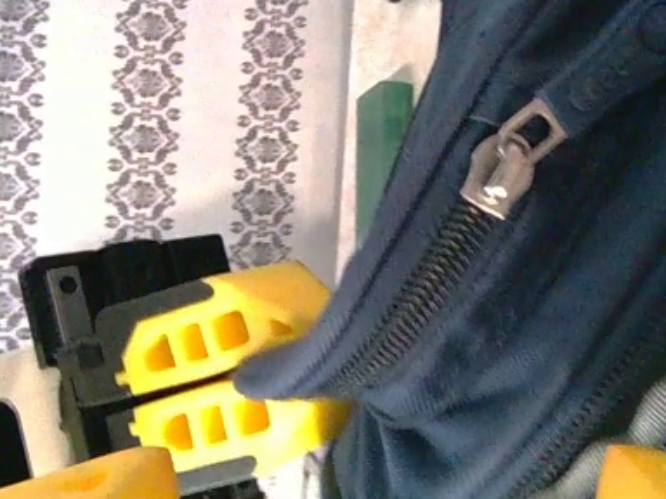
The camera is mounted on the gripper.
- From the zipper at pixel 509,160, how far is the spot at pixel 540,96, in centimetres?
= 1.2
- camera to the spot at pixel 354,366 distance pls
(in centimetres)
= 12.2
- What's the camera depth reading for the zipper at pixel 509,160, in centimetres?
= 10.7
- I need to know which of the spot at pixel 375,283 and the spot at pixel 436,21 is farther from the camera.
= spot at pixel 436,21
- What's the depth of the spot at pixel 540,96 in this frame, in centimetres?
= 10.6
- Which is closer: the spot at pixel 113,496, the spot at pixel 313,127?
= spot at pixel 113,496
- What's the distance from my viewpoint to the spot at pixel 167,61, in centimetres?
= 73.6
